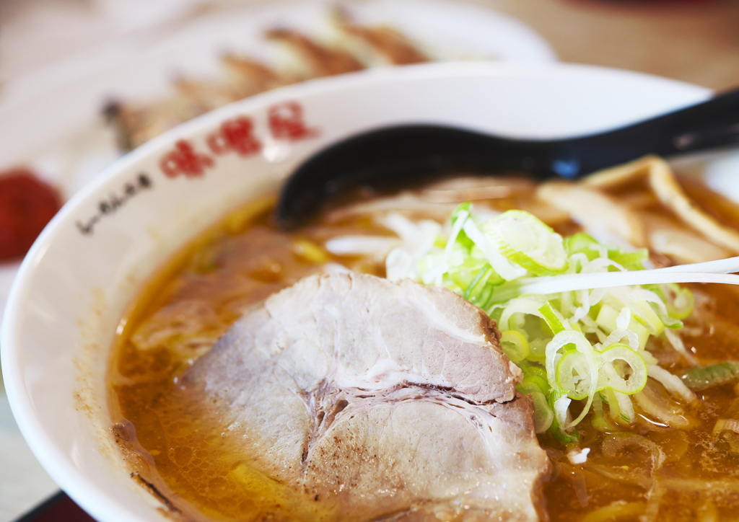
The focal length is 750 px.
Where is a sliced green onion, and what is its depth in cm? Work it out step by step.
Position in the image: (527, 242)
Endpoints: (489, 220), (566, 266)
Size in the image = sqrt((566 - 489)^2 + (266 - 220)^2) = 90 px
Actual size: about 2.0 cm
Depth = focal length * actual size / size in the image = 750 * 2.0 / 90 = 16.7 cm
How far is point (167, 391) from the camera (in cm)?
17.4
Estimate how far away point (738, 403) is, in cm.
16.6
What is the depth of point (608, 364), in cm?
15.5
